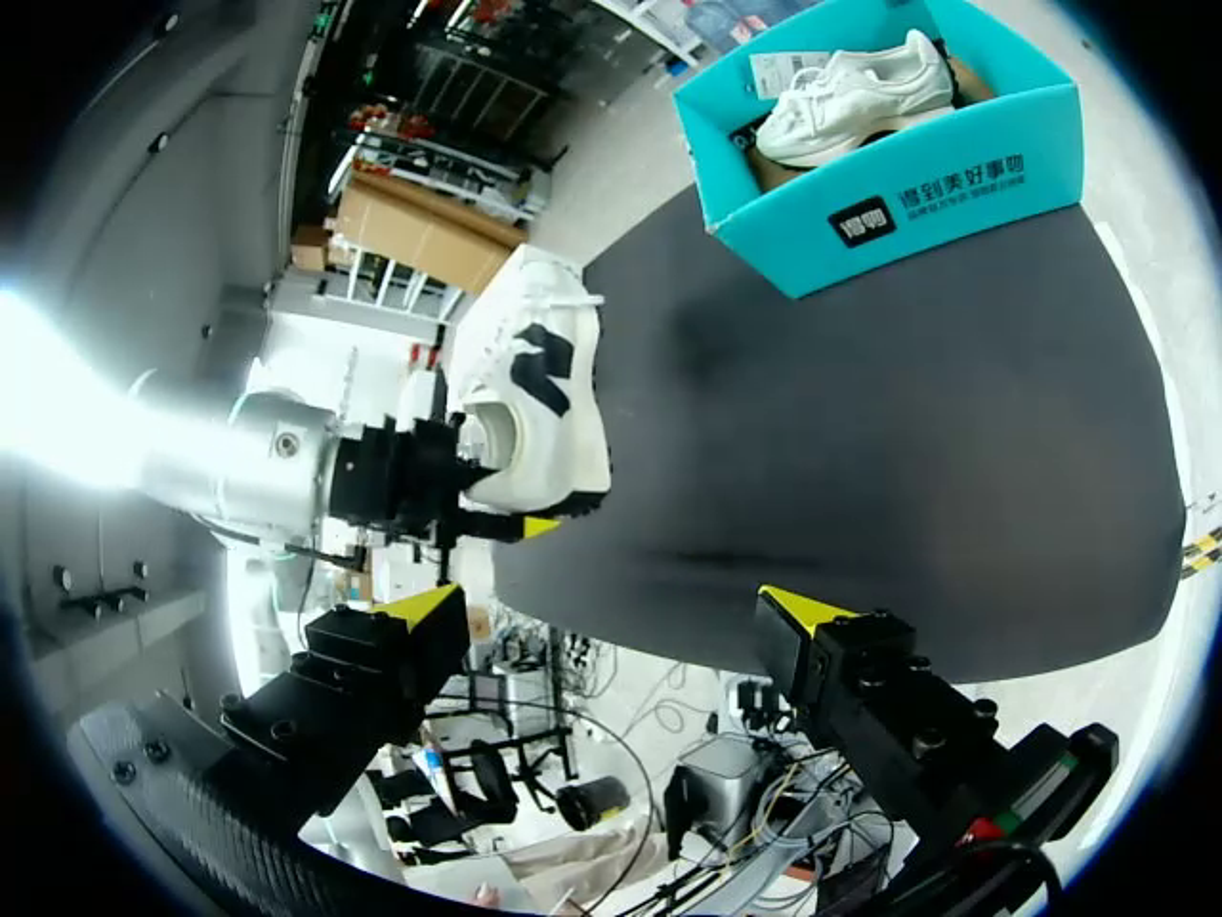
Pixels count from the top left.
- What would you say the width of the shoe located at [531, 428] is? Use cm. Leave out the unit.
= 11.7
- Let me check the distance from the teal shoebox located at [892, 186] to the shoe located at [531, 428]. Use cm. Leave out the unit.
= 37.3
